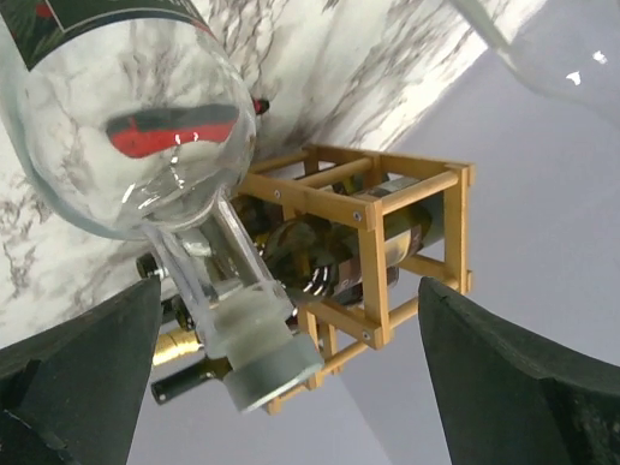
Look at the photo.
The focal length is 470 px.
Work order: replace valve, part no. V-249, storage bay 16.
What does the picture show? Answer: A clear, empty-looking bottle in front of a robot gripper, with a wooden rack of dark wine bottles on a marble-patterned surface behind it.
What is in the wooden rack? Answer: Dark wine bottles
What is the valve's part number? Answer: V-249
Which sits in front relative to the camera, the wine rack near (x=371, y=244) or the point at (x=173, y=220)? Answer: The point at (x=173, y=220)
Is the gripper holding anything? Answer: Not clearly; a clear bottle is between its fingers
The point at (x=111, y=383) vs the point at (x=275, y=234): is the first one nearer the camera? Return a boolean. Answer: True
